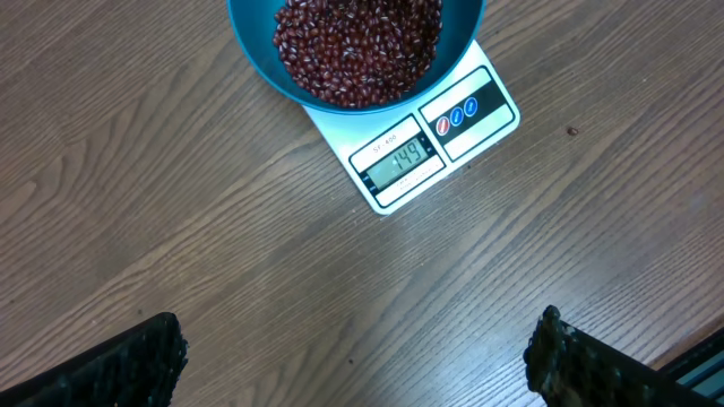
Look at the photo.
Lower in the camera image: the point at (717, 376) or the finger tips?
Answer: The point at (717, 376).
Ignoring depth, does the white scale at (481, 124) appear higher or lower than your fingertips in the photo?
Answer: Higher.
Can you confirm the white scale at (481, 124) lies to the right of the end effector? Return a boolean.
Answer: true
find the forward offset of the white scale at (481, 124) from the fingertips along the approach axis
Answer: Approx. 9.7 inches.
